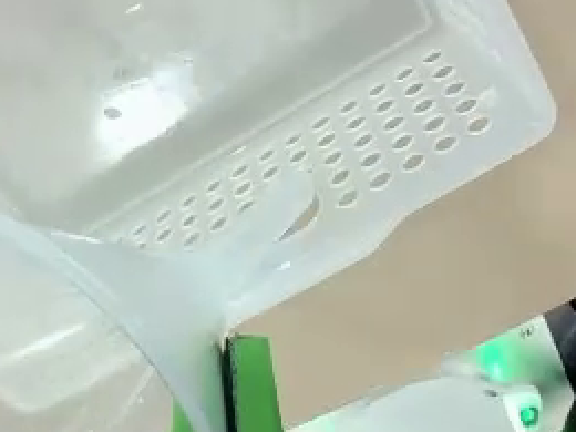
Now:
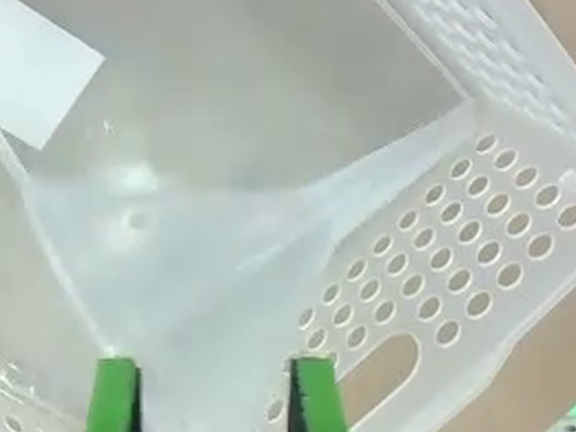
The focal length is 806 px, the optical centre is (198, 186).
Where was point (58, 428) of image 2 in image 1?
[6, 219]
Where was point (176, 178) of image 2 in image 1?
[156, 18]
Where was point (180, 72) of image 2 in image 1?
out of view
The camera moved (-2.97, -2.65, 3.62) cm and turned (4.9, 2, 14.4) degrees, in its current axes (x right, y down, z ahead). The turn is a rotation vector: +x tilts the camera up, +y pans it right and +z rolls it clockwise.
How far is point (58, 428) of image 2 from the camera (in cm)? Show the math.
In image 1: (6, 219)
Lens distortion: too large to triangulate
Depth by eye: about 28.1 cm
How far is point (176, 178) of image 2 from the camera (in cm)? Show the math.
In image 1: (156, 18)
Lens distortion: small
Without the rotation = (156, 18) rotated by (-4.9, -2, -14.4) degrees = (97, 107)
Parallax in x = 97 - 176 = -79 px
Pixels from centre = 97 - 198 = -101 px
Depth = (focal length * move right - pixels from centre * move ahead) / parallax = (806 * (-2.97) - (-101) * 3.62) / (-79) = (-2393.82 - (-365.62)) / (-79) = -2028.2 / (-79) = 25.7 cm
